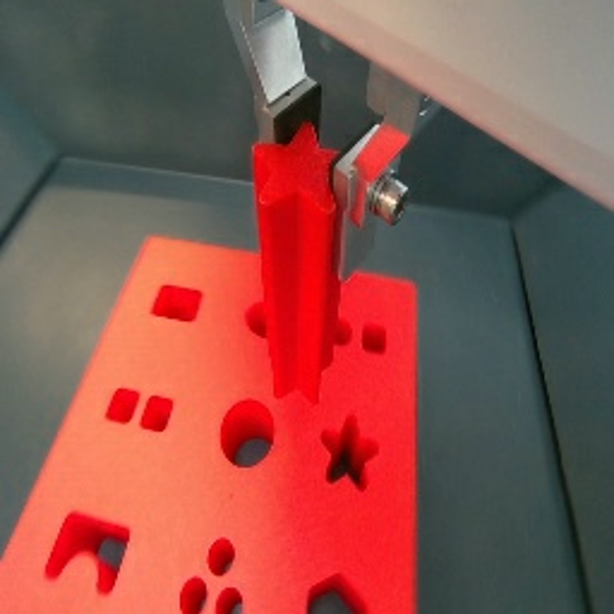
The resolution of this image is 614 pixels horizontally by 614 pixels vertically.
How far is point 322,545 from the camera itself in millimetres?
215

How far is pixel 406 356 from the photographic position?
0.899 feet

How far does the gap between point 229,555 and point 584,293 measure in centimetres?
31.5

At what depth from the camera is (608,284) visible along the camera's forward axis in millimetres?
293

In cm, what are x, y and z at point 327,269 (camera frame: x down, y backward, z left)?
(-1.0, -13.4, -1.0)

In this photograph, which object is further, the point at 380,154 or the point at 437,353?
the point at 437,353

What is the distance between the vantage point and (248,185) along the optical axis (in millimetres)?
440

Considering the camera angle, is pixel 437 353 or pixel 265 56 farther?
pixel 437 353

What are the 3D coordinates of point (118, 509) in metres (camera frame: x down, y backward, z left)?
(0.091, -0.223, 0.109)

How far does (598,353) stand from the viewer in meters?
0.29

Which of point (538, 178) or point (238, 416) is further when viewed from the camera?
point (538, 178)

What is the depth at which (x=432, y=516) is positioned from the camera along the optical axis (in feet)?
0.89

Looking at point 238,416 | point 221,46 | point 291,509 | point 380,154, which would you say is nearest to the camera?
point 380,154

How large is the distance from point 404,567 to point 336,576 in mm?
38

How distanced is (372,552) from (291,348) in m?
0.11

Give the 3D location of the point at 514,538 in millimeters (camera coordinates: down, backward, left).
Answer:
(124, -263, -152)

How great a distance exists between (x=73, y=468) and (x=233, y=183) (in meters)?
0.29

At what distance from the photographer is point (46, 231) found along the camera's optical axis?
402 millimetres

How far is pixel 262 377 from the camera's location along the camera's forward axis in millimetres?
264

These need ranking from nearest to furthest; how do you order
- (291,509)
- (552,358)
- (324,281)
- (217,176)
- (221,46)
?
(324,281), (291,509), (552,358), (221,46), (217,176)

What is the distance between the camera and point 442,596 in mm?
247

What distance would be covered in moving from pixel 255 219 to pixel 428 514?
274 millimetres
